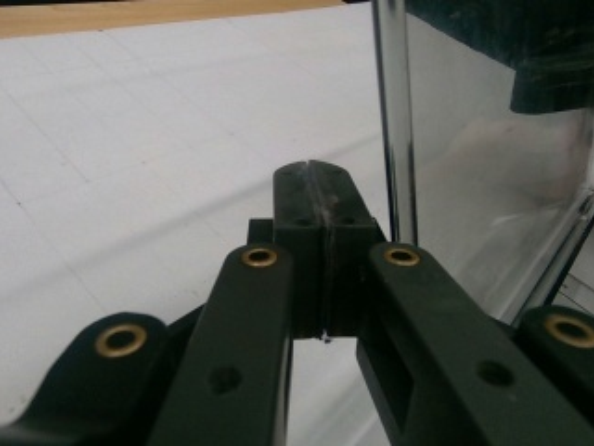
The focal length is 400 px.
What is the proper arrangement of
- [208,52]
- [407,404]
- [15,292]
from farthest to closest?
[208,52] → [15,292] → [407,404]

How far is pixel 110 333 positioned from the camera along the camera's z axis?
0.061 meters

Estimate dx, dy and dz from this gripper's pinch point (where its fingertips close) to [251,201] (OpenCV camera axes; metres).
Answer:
(-0.025, -0.007, 0.101)

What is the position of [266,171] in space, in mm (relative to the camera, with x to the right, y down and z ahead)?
(-18, -29, 230)

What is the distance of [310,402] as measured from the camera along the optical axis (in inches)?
5.63

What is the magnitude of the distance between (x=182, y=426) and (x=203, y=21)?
384 millimetres

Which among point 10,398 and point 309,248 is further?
point 10,398

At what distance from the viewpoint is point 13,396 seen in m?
0.119

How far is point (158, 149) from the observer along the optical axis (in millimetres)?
219

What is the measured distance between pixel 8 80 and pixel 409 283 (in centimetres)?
26.0

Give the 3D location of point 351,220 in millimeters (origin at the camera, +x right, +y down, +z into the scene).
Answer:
(12, -1, 88)

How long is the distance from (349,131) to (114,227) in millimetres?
177

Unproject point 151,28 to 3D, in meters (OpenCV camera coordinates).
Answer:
(-0.119, -0.158, 0.323)

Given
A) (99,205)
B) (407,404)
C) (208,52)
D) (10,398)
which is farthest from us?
(208,52)

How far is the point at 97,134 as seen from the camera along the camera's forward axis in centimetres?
21.5

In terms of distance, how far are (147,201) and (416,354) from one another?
0.161 m

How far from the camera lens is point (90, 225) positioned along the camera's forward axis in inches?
6.75

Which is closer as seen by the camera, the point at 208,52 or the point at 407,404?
the point at 407,404

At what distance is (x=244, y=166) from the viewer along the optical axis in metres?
0.228

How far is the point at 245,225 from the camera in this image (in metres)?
0.196

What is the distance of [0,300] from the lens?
0.139m

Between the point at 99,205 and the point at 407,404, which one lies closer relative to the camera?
the point at 407,404

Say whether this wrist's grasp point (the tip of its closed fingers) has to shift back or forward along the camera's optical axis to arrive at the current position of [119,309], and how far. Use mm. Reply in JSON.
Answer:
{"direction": "forward", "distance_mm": 40}

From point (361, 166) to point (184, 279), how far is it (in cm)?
14.1

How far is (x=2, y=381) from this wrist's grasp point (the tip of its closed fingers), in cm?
10.8

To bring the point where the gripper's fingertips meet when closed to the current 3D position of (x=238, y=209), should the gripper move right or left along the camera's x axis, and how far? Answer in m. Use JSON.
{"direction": "left", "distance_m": 0.031}

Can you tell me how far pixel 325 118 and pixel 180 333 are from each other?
0.247m
